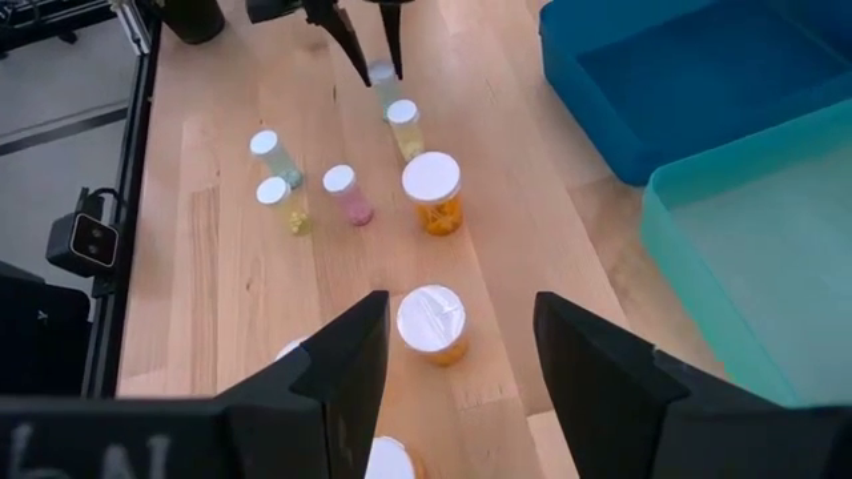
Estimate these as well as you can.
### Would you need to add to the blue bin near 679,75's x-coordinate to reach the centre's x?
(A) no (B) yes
(A)

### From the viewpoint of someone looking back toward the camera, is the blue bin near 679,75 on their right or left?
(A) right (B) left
(B)

